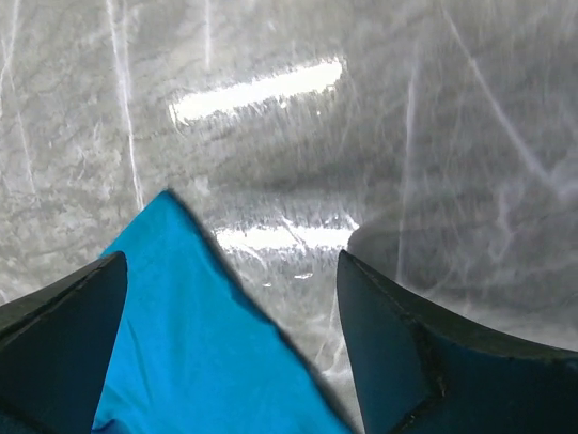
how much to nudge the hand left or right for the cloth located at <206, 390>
left 0.6 in
